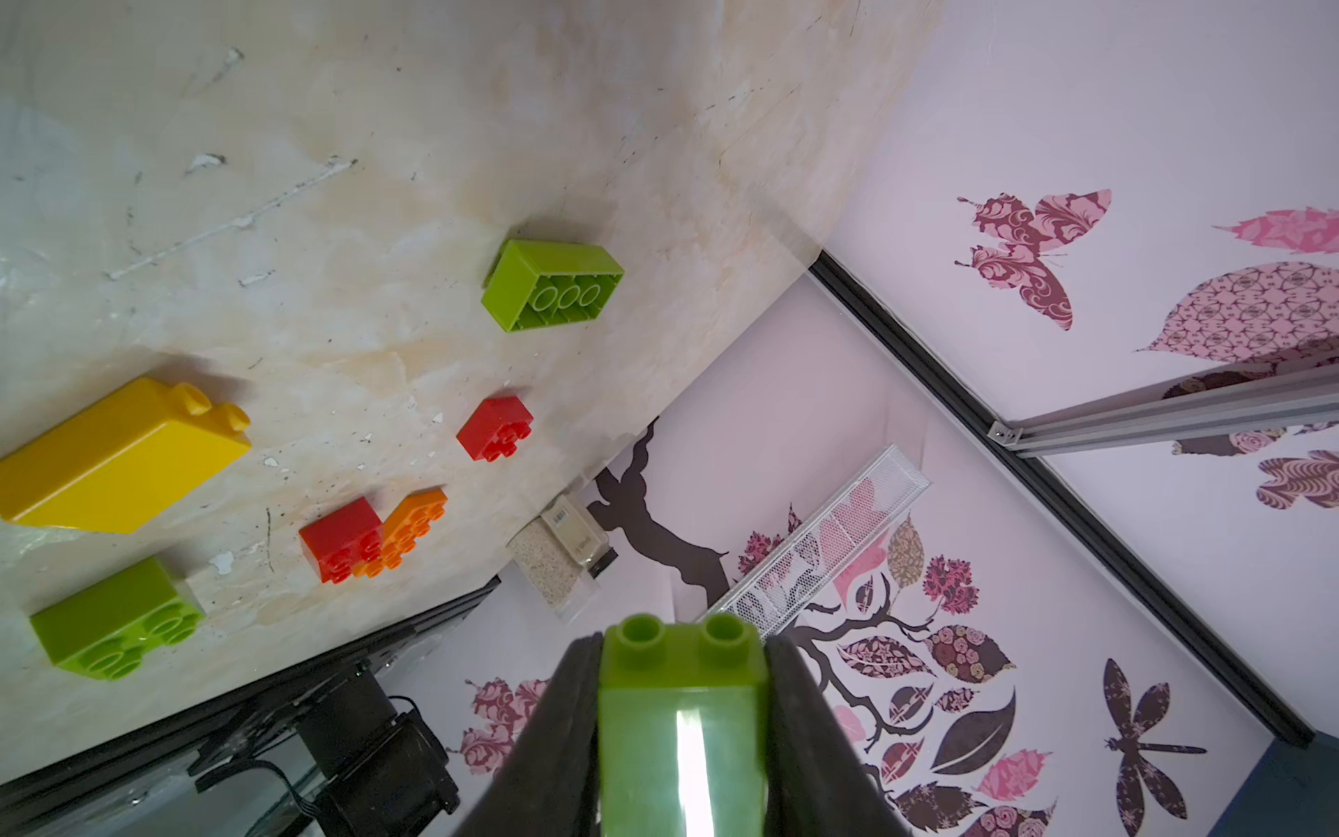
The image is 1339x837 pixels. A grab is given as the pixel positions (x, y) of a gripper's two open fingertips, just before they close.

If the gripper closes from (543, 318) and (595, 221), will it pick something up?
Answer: Yes

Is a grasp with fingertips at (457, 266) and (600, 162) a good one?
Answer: No

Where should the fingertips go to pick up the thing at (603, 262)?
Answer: [[474, 320], [596, 224]]

